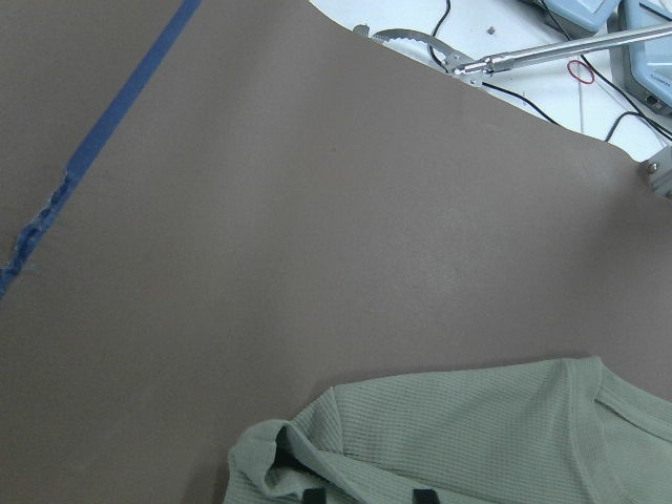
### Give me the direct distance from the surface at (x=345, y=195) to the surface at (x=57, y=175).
0.152 meters

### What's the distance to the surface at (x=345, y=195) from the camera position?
0.291 meters

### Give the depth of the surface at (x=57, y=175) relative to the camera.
0.239 meters

